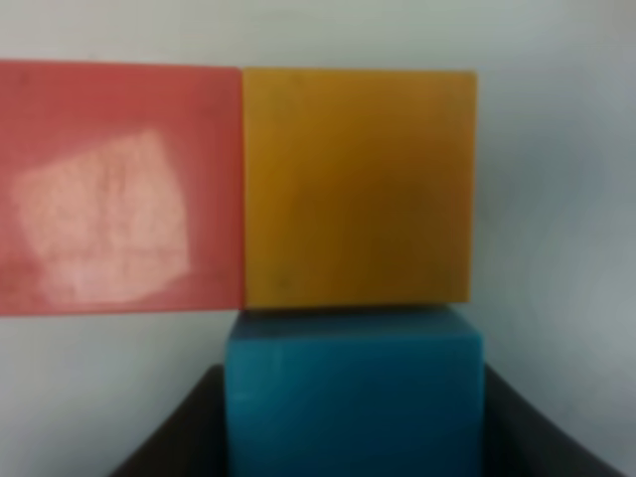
distance from the matte red cube seen at (119, 189) to the cyan-blue cube seen at (353, 397) is roughly 51 millimeters
The orange cube seen at (358, 185) is approximately 38 millimeters in width.
